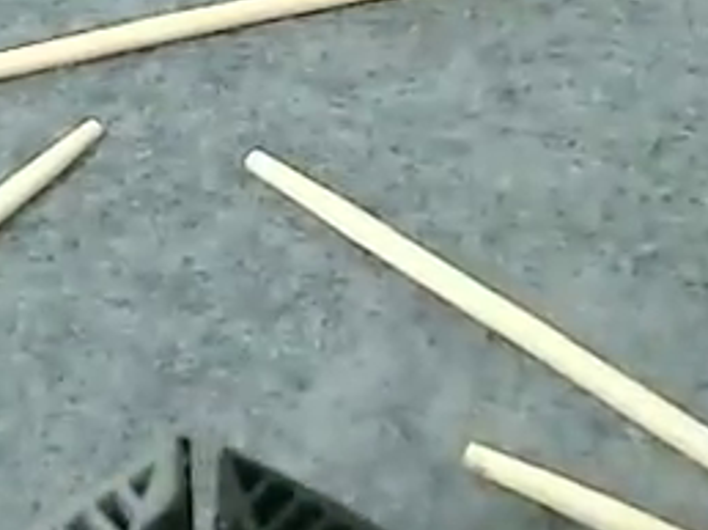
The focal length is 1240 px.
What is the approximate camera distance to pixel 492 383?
17.6 centimetres

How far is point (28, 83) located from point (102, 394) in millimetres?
55

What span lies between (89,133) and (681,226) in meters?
0.09

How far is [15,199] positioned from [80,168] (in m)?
0.01

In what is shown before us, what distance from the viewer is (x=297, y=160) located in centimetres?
19.1

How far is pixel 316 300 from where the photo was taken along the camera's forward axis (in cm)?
18.0

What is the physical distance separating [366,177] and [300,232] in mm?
14

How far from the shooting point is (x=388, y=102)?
0.642 feet

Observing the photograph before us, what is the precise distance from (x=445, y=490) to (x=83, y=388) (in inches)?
2.05

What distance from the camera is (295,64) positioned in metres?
0.20

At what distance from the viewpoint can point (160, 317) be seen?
17.9 cm

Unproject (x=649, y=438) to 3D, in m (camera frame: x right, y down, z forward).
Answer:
(0.040, 0.023, 0.173)

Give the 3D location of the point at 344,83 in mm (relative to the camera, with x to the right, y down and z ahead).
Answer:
(-2, -29, 197)

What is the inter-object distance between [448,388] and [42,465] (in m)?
0.06

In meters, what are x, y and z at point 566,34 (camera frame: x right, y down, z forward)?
(0.034, -0.037, 0.203)

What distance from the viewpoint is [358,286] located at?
0.596ft

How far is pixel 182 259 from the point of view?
183 mm

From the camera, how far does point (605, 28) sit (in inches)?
8.01
